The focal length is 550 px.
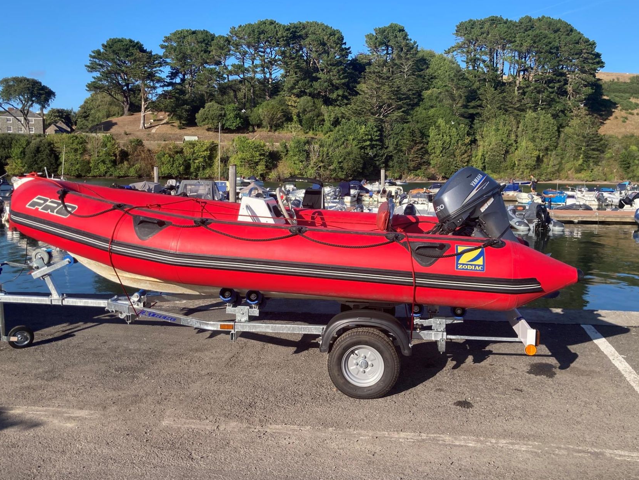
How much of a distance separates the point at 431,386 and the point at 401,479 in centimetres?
144

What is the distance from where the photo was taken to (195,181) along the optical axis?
79.2 feet

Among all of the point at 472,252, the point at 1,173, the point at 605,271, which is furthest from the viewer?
the point at 1,173

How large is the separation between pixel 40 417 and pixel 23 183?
9.50ft

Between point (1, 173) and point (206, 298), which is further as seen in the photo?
point (1, 173)

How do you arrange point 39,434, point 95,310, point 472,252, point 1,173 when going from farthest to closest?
point 1,173
point 95,310
point 472,252
point 39,434

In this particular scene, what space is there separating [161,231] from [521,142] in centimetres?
7127

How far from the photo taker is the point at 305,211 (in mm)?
7046

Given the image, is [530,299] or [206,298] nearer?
[530,299]

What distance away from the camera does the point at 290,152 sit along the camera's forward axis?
6529 centimetres

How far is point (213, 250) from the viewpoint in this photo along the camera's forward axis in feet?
16.2

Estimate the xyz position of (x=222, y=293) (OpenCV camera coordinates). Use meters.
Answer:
(-0.92, 0.51, 5.23)

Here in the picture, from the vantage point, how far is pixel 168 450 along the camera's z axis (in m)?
3.72

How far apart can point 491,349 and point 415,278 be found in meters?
1.62

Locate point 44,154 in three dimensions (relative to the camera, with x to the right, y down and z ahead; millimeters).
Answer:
(-29490, -9160, 59493)

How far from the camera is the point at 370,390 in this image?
4.46 meters

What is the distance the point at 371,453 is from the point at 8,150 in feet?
219

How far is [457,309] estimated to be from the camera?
16.7ft

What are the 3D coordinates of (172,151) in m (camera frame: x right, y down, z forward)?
(-17.01, -10.17, 63.76)

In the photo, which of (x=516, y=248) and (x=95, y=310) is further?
(x=95, y=310)

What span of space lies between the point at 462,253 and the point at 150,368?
2995mm

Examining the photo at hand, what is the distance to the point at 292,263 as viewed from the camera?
4791 millimetres

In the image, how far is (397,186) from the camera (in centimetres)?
3665
